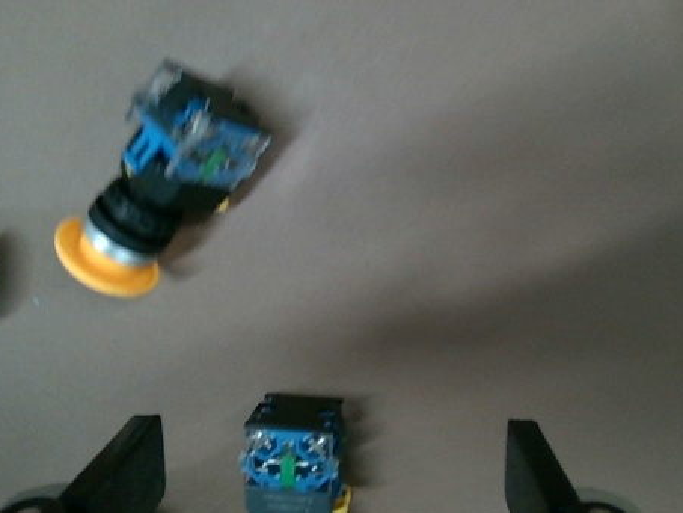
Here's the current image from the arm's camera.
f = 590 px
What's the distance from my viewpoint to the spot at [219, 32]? 21.3 centimeters.
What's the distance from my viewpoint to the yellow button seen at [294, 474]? 21.6 centimeters.
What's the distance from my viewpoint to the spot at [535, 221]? 20.9 centimeters.
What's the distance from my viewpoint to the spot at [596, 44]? 19.2 centimeters.
